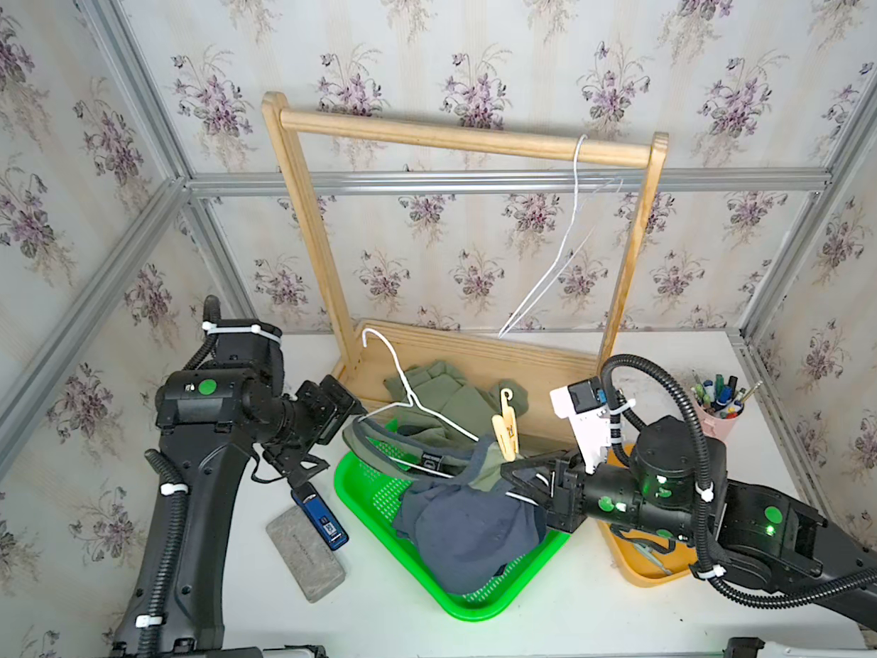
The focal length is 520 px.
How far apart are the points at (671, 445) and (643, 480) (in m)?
0.037
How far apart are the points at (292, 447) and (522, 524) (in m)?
0.385
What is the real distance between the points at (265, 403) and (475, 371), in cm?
68.7
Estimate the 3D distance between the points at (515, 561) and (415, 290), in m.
0.635
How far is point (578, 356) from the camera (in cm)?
112.9
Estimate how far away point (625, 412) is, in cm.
51.0
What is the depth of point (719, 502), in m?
0.437
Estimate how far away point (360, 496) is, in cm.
95.5
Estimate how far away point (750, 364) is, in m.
1.211
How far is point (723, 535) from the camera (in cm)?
45.3
